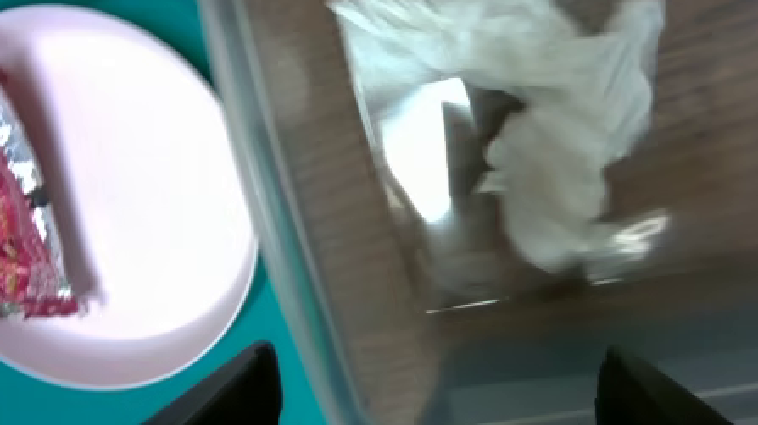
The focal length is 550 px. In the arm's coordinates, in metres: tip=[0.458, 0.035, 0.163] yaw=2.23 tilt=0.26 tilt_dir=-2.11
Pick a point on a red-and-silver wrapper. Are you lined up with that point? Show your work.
Red-and-silver wrapper: pixel (5, 281)
Where the gripper would land: (471, 179)
Offset right in the image ≈ -0.233 m
Offset up in the image ≈ -0.056 m
Image right, in the arm's axes = (cos(yaw), sin(yaw)) = (cos(2.23), sin(2.23)) = (-0.612, 0.790)
Image up, in the arm's axes = (-sin(yaw), cos(yaw)) = (-0.790, -0.612)
Move = offset right × image right + offset up × image up = -0.233 × (-0.612, 0.790) + (-0.056) × (-0.790, -0.612) = (0.187, -0.150) m
New position = tip + move = (0.458, 0.035) + (0.187, -0.150) = (0.645, -0.115) m
Length of the move = √(0.187² + (-0.150)²) = 0.240 m
Lined up (within 0.02 m)? 0.240 ≥ 0.02, so no
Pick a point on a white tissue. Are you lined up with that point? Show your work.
White tissue: pixel (492, 36)
Where the gripper would land: (471, 179)
Offset right in the image ≈ 0.008 m
Offset up in the image ≈ 0.064 m
Image right, in the arm's axes = (cos(yaw), sin(yaw)) = (cos(2.23), sin(2.23)) = (-0.612, 0.790)
Image up, in the arm's axes = (-sin(yaw), cos(yaw)) = (-0.790, -0.612)
Move = offset right × image right + offset up × image up = 0.008 × (-0.612, 0.790) + 0.064 × (-0.790, -0.612) = (-0.055, -0.033) m
New position = tip + move = (0.458, 0.035) + (-0.055, -0.033) = (0.403, 0.002) m
Length of the move = √((-0.055)² + (-0.033)²) = 0.064 m
Lined up (within 0.02 m)? 0.064 ≥ 0.02, so no
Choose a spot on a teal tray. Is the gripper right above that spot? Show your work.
Teal tray: pixel (55, 422)
Where the gripper would land: (471, 179)
Offset right in the image ≈ -0.232 m
Offset up in the image ≈ -0.147 m
Image right, in the arm's axes = (cos(yaw), sin(yaw)) = (cos(2.23), sin(2.23)) = (-0.612, 0.790)
Image up, in the arm's axes = (-sin(yaw), cos(yaw)) = (-0.790, -0.612)
Move = offset right × image right + offset up × image up = -0.232 × (-0.612, 0.790) + (-0.147) × (-0.790, -0.612) = (0.258, -0.093) m
New position = tip + move = (0.458, 0.035) + (0.258, -0.093) = (0.716, -0.058) m
Length of the move = √(0.258² + (-0.093)²) = 0.274 m
Lined up (within 0.02 m)? 0.274 ≥ 0.02, so no
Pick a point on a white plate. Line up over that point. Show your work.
White plate: pixel (119, 109)
Where the gripper would land: (471, 179)
Offset right in the image ≈ -0.165 m
Offset up in the image ≈ 0.032 m
Image right, in the arm's axes = (cos(yaw), sin(yaw)) = (cos(2.23), sin(2.23)) = (-0.612, 0.790)
Image up, in the arm's axes = (-sin(yaw), cos(yaw)) = (-0.790, -0.612)
Move = offset right × image right + offset up × image up = -0.165 × (-0.612, 0.790) + 0.032 × (-0.790, -0.612) = (0.076, -0.150) m
New position = tip + move = (0.458, 0.035) + (0.076, -0.150) = (0.534, -0.115) m
Length of the move = √(0.076² + (-0.150)²) = 0.168 m
Lined up before moving (within 0.02 m)? 0.168 ≥ 0.02, so no
